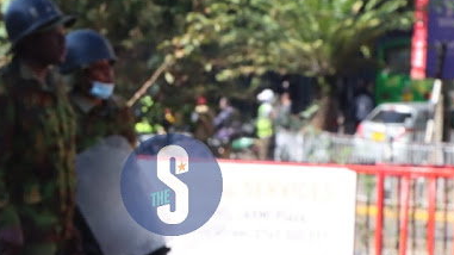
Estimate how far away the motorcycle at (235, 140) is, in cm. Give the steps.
Endpoints: (207, 140), (256, 140)
True size ≈ 34.2 cm
Apparent size = 256 - 207 = 49 px
Focal length ≈ 2560 px
Distance = focal length * true size / apparent size = 2560 * 34.2 / 49 = 1786.8 cm
